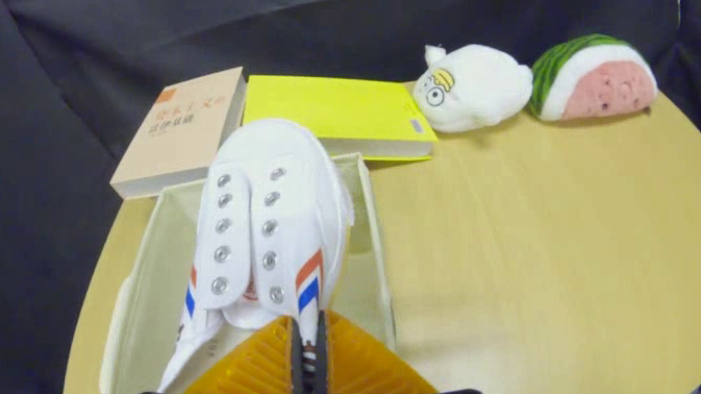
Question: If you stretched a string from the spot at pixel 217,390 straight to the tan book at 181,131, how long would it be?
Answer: 41.7cm

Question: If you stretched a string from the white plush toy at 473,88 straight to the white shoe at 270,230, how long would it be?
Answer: 39.9cm

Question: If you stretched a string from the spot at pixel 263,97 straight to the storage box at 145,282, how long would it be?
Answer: 33.1cm

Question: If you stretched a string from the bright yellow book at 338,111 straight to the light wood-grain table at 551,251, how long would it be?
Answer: 34.7cm

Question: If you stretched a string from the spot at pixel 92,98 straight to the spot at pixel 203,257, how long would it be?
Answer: 77.0cm

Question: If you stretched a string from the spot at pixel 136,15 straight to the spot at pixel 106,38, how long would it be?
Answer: 9.5cm

